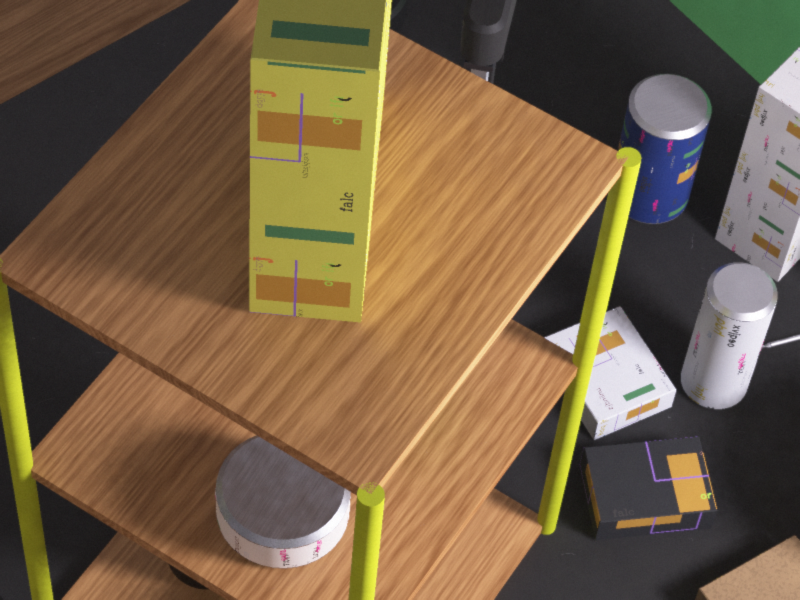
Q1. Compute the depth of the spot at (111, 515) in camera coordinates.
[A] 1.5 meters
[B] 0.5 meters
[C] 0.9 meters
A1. A

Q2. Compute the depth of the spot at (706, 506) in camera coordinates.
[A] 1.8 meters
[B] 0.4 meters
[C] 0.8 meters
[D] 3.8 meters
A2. A

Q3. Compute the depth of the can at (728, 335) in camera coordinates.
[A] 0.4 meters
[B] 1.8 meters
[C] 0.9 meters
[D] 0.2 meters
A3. B

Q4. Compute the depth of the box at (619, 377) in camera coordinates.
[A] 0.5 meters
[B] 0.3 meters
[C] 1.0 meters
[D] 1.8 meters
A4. D

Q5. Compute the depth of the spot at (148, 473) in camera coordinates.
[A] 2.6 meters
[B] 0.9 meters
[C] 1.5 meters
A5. C

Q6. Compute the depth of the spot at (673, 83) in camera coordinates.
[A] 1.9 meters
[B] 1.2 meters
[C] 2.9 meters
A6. A

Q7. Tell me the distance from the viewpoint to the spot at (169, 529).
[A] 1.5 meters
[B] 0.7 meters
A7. A

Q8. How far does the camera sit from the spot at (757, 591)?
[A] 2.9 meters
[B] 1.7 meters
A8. B

